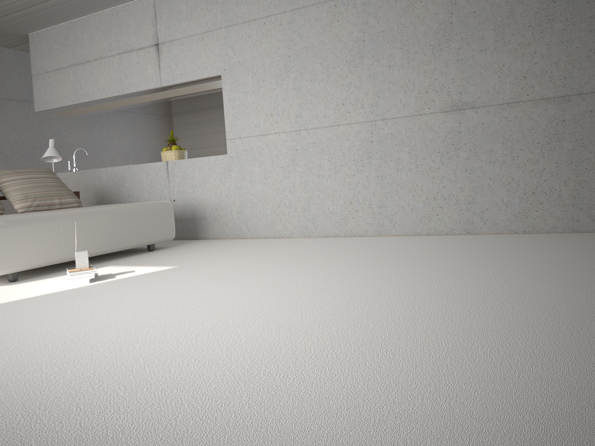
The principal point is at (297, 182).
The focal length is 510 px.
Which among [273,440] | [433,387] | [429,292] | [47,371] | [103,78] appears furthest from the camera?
[103,78]

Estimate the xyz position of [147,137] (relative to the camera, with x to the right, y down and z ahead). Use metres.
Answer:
(-3.22, -0.96, 11.00)

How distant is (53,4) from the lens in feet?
21.8

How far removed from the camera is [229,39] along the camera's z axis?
6.04 metres

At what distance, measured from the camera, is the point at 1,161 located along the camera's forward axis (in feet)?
26.7

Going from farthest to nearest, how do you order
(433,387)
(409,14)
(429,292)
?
(409,14), (429,292), (433,387)

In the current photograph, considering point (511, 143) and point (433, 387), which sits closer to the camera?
point (433, 387)

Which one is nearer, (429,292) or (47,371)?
(47,371)

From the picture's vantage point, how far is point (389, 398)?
1.47m

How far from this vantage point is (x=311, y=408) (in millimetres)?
1444

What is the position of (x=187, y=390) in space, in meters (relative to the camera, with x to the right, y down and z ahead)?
(-0.35, 0.67, 1.64)

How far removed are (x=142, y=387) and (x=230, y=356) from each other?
36 cm

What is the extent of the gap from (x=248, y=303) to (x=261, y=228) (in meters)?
3.17

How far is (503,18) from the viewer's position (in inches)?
183

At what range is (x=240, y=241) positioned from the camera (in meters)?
5.76

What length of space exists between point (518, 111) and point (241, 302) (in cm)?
320

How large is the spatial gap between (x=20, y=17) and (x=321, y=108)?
14.9 ft

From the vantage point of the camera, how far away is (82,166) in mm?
9490

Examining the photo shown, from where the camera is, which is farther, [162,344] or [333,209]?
[333,209]

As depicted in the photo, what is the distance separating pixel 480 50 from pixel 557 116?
0.90m

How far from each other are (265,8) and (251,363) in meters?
4.74

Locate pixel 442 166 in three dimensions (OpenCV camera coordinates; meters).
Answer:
(1.40, -0.15, 4.95)

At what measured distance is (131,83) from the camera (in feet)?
22.3
